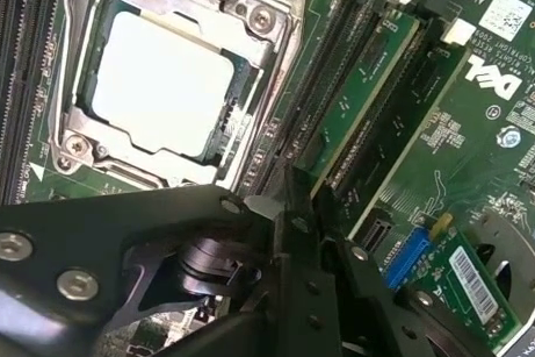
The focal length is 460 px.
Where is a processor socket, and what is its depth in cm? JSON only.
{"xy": [179, 55], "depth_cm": 15.4}
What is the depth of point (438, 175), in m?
0.176
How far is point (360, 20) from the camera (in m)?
0.151
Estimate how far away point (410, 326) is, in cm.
9.9
